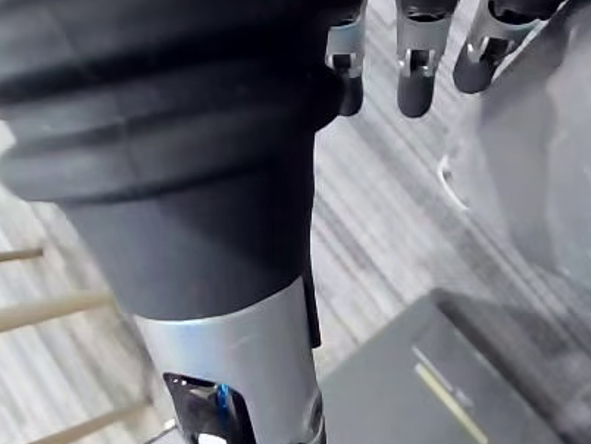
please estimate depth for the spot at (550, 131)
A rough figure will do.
102 mm.
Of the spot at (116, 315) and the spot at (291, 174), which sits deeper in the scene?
The spot at (116, 315).
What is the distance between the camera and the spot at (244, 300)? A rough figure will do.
63 mm.
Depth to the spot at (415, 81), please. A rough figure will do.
158 mm.
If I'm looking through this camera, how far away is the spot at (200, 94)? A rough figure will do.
51 mm.
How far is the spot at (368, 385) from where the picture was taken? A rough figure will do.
408 mm.
